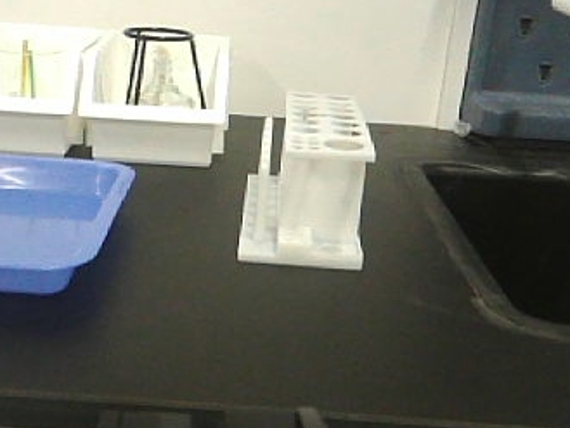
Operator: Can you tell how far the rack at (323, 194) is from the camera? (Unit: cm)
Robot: 70.1 cm.
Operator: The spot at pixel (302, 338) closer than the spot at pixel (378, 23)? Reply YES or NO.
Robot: YES.
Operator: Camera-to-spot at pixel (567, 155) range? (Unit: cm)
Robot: 109.1 cm.
